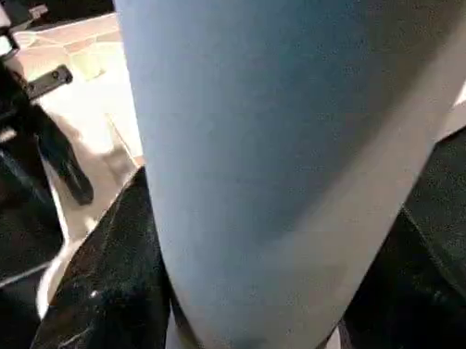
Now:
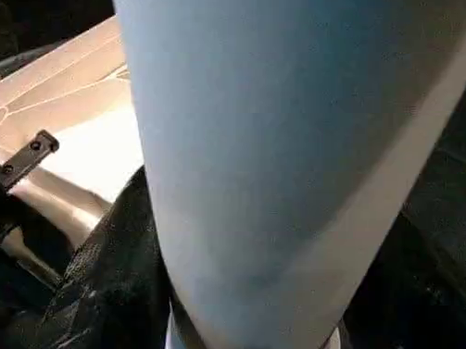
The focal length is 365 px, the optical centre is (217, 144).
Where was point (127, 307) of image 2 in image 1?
on the gripper
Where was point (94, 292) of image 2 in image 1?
on the gripper
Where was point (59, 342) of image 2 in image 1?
on the gripper
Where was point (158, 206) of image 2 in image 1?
on the gripper
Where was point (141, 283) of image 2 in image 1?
on the gripper
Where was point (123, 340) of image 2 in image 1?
on the gripper
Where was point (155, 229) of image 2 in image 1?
on the gripper
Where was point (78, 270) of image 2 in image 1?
on the gripper
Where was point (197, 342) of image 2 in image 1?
on the gripper
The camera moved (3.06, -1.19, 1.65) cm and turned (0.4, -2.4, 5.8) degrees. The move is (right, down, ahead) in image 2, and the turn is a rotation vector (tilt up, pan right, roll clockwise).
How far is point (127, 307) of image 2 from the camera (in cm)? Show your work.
Match in image 1: it moves with the camera, so can't triangulate
Depth by eye ≈ 6.3 cm
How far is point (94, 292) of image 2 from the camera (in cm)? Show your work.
Match in image 1: it moves with the camera, so can't triangulate
Depth by eye ≈ 6.2 cm
